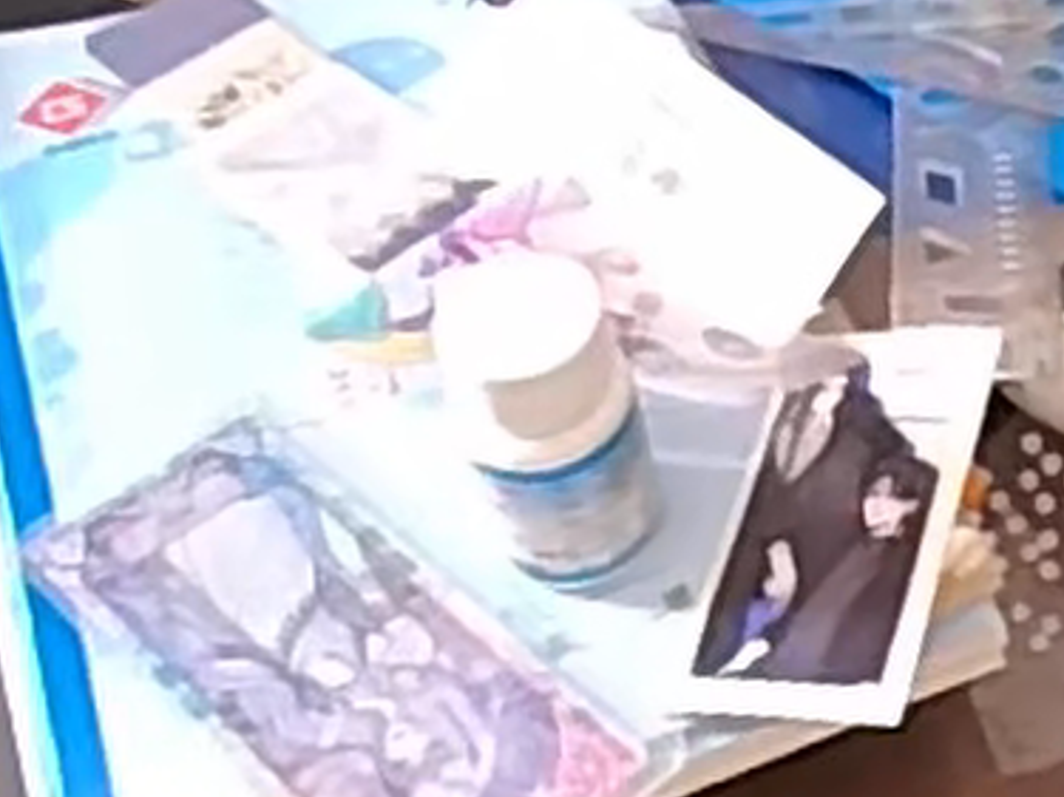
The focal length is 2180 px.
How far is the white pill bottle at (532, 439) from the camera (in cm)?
40.9
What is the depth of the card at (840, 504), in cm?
42.3
